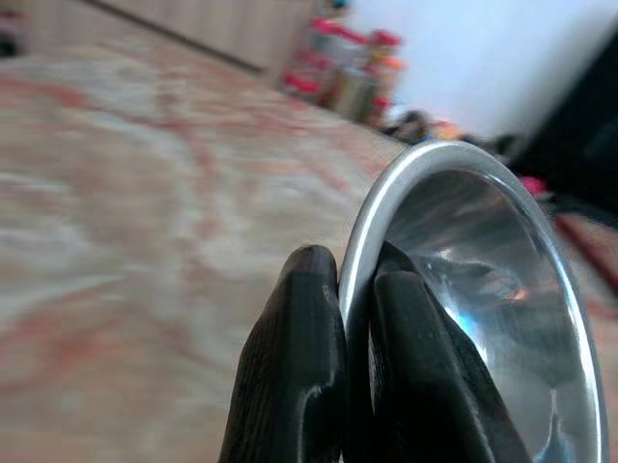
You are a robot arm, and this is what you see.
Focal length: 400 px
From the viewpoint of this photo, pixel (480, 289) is 15.6 centimeters away.
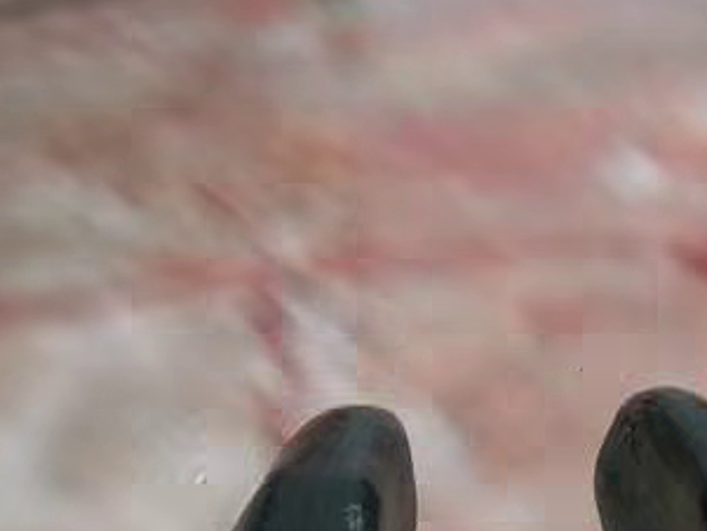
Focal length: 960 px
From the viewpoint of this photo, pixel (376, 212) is 37.8 centimeters away.
